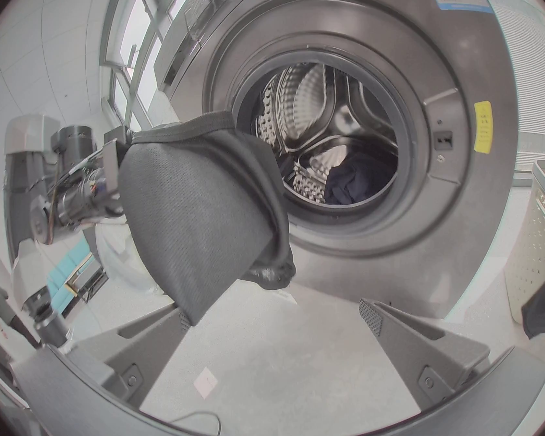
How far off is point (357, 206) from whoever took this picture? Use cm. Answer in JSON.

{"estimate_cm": 32.5}

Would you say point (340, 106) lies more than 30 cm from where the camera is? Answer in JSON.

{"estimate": true}

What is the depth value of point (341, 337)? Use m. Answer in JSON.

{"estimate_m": 0.398}

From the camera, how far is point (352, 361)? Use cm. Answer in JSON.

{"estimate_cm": 33.0}

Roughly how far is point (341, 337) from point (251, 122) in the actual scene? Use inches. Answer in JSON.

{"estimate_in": 23.6}

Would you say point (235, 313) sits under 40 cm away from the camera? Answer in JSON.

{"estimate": false}

